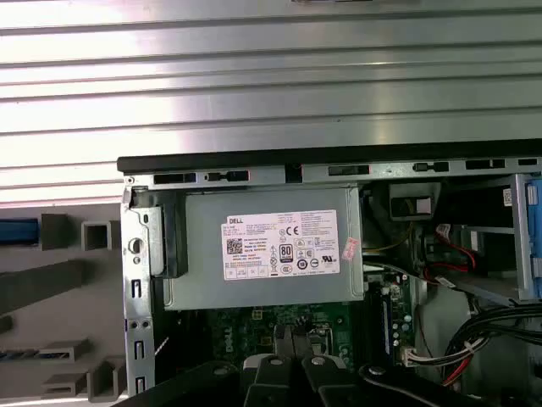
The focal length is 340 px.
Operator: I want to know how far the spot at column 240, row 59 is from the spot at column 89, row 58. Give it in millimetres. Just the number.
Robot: 175
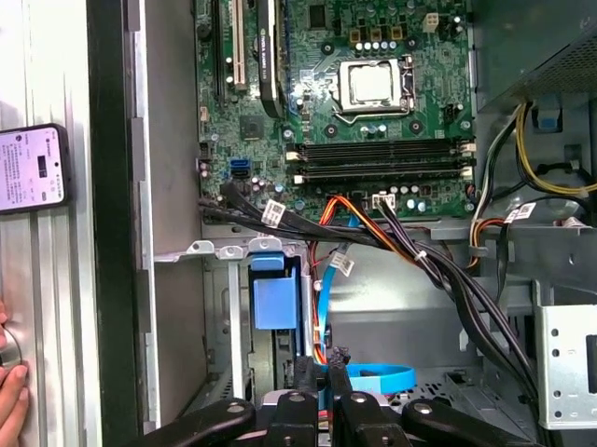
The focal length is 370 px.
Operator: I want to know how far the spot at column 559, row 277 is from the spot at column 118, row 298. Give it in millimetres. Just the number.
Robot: 244
